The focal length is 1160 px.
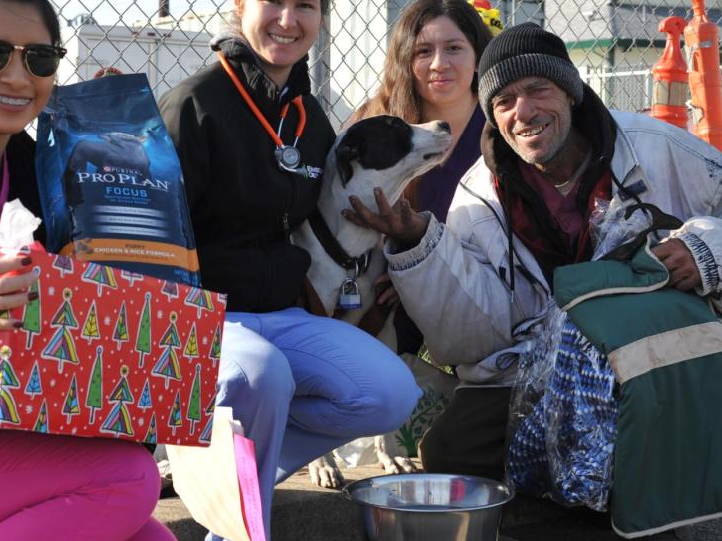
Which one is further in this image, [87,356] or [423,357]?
[423,357]

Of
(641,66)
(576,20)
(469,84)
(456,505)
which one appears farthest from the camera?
(576,20)

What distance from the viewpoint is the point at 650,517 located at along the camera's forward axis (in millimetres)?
3106

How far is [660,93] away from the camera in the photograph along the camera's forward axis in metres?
4.76

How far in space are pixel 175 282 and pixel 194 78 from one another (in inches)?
38.7

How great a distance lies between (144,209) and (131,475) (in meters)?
0.58

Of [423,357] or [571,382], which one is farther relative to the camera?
[423,357]

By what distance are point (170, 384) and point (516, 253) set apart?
157 cm

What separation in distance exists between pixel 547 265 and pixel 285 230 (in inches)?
33.1

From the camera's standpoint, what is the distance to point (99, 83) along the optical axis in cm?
263

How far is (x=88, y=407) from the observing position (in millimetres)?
2142

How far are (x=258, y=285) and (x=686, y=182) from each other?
4.48 ft

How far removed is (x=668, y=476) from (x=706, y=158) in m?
1.04

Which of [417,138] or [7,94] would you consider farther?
[417,138]

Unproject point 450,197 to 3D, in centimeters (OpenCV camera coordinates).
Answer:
(32, -26, 414)

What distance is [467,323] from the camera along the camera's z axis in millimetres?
3491

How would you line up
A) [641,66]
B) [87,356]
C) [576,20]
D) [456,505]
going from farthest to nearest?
[576,20] → [641,66] → [456,505] → [87,356]

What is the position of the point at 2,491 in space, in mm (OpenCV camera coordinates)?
(-687, 425, 2182)

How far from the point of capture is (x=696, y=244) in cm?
329

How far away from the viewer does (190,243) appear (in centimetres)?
260

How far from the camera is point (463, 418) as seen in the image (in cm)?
352

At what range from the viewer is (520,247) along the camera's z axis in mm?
3572

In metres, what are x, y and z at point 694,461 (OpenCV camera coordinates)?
(0.89, 0.51, 3.13)
